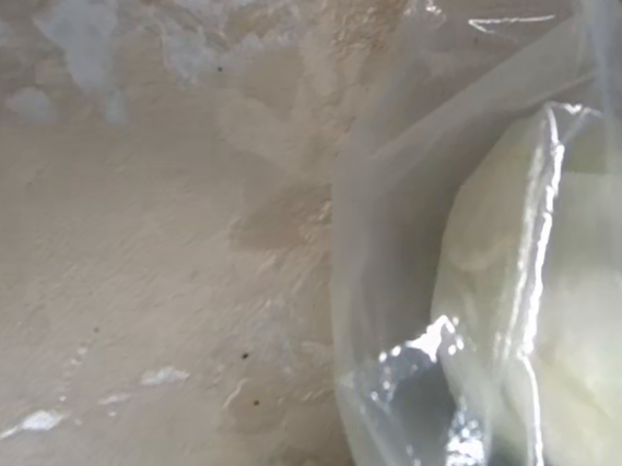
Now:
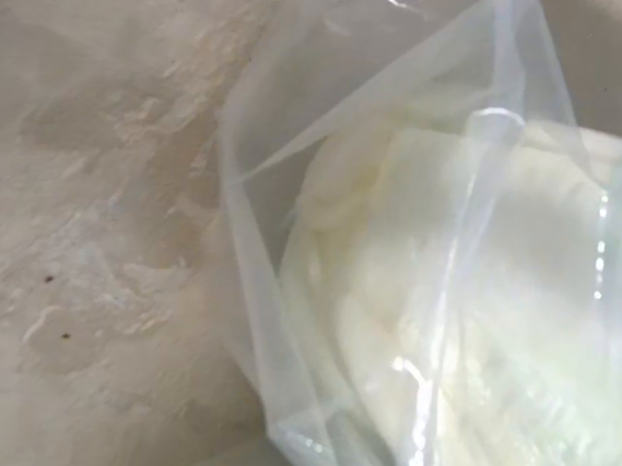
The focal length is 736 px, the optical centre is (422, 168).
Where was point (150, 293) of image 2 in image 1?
[322, 366]
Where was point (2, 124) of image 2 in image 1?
[217, 232]
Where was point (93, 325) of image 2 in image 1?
[277, 394]
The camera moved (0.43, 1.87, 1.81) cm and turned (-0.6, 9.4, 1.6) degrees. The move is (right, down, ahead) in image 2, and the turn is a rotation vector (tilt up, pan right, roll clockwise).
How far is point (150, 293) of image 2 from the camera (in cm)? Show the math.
In image 1: (322, 366)
Lens distortion: small, but non-square pixels can throw off triangulation
Estimated depth: about 14.2 cm
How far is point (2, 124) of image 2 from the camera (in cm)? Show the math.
In image 1: (217, 232)
Lens distortion: small
With the camera's turn undone = (217, 232) rotated by (0.6, -9.4, -1.6) degrees = (82, 236)
Disparity in y = 236 - 124 = 112 px
Pixels from centre = 236 - 168 = 68 px
Depth = (focal length * move down - pixels from centre * move ahead) / disparity = (736 * 1.87 - 68 * 1.81) / 112 = (1376.32 - 123.08) / 112 = 1253.24 / 112 = 11.2 cm
